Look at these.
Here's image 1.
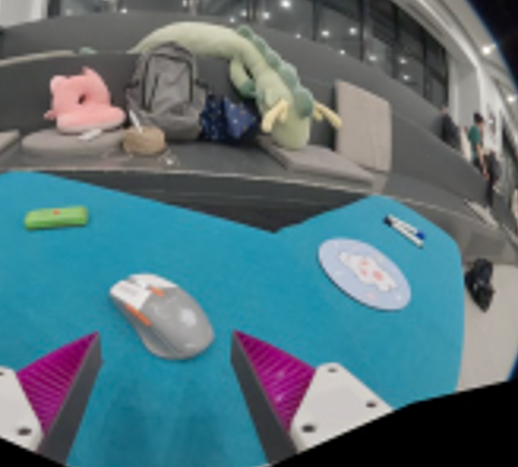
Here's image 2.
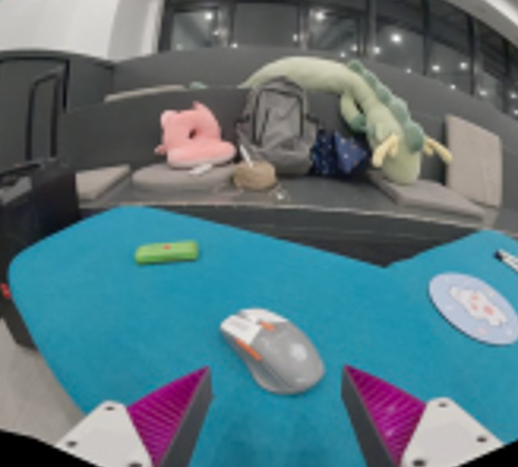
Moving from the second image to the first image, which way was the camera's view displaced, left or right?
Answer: Right.
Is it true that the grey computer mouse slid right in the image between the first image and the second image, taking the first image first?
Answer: Yes.
